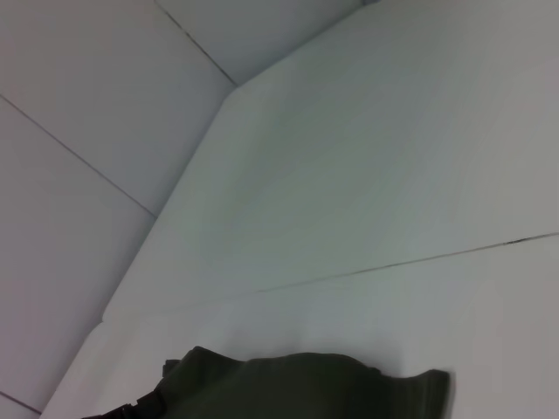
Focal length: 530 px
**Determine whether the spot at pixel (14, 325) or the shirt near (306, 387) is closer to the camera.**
The shirt near (306, 387).

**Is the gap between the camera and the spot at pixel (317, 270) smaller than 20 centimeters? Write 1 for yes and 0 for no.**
0

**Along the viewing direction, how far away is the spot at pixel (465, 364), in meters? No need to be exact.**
~0.35 meters.

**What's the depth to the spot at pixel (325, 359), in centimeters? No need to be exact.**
~44 centimeters.

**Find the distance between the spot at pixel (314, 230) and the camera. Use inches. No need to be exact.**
~23 inches.

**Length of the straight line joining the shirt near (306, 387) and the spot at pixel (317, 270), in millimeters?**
~130 millimeters.

